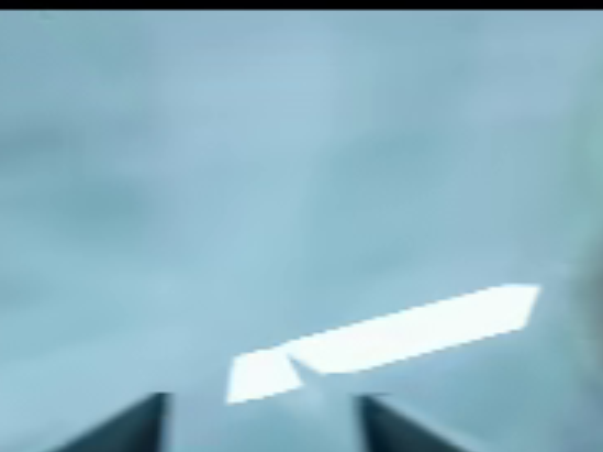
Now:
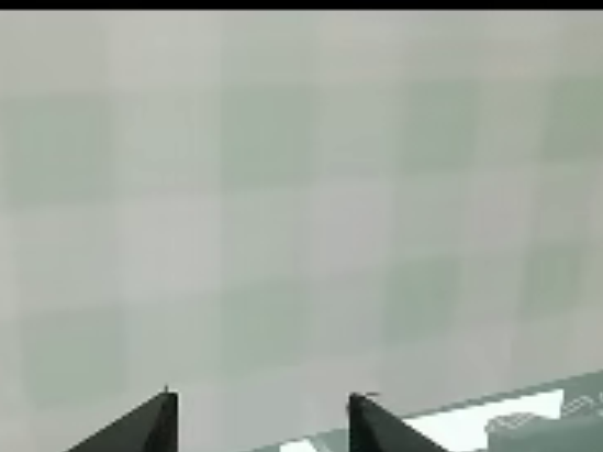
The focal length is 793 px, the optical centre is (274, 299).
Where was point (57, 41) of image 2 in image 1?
out of view
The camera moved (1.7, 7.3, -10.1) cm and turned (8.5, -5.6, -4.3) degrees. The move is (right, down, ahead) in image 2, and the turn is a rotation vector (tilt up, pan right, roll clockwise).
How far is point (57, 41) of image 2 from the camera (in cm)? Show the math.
In image 1: out of view, so can't triangulate
Estimated depth: about 26.4 cm
